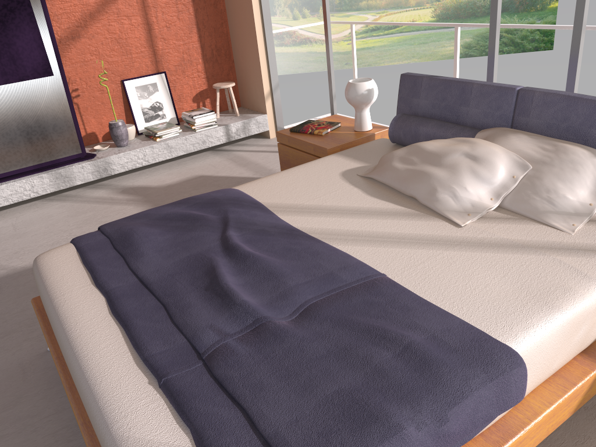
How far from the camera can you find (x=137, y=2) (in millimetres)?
4973

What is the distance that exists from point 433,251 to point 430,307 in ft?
1.27

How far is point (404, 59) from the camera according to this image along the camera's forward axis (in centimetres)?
2125

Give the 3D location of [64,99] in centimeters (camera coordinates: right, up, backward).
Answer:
(-201, 107, -446)

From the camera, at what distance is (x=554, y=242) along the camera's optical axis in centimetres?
199

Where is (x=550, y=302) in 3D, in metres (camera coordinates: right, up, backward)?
(0.82, -0.25, -1.67)

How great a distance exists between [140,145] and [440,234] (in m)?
3.58

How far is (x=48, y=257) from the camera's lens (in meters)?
2.35

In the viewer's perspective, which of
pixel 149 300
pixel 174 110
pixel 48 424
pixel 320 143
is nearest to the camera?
pixel 149 300

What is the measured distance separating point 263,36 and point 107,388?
4370 millimetres

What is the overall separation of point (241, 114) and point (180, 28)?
1059 mm

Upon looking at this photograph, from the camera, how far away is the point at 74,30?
187 inches

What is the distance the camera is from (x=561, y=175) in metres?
2.20

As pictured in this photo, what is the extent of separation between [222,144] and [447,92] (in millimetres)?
3128

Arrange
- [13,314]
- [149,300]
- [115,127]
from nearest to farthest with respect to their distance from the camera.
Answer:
[149,300] < [13,314] < [115,127]

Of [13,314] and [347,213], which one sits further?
[13,314]

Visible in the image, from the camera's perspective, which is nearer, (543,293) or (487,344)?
(487,344)

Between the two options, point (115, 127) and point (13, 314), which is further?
point (115, 127)

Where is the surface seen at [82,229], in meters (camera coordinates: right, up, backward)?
(-1.66, -0.05, -3.98)

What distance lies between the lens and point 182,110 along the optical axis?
5561mm

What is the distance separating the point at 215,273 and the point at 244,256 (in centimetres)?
15

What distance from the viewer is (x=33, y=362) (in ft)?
8.46

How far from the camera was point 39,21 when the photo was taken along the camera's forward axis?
4.21 metres
